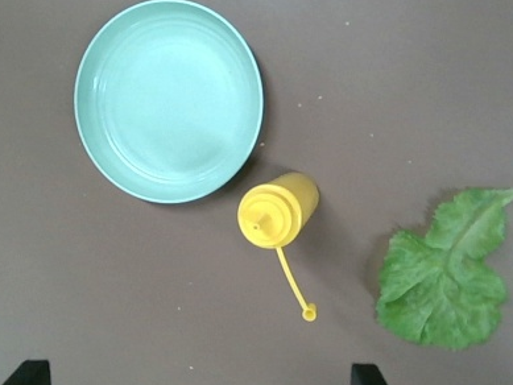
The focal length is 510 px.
Which way would a fan aimed from the green lettuce leaf at the yellow squeeze bottle at x=276, y=210 push the air, left or right as seen by the camera?
A: left B: right
=> A
To centre the green lettuce leaf in the photo, should the green lettuce leaf be slid right or left, as seen from the camera?
A: left B: right
=> A
Were the photo printed and hung upside down on a wall, which of the green lettuce leaf or the yellow squeeze bottle at x=276, y=210 would be seen nearer the ceiling?
A: the green lettuce leaf B: the yellow squeeze bottle
=> A
Trimming the image from the bottom edge upward, which of the green lettuce leaf or the yellow squeeze bottle at x=276, y=210 stays visible longer?
A: the yellow squeeze bottle B: the green lettuce leaf
=> A
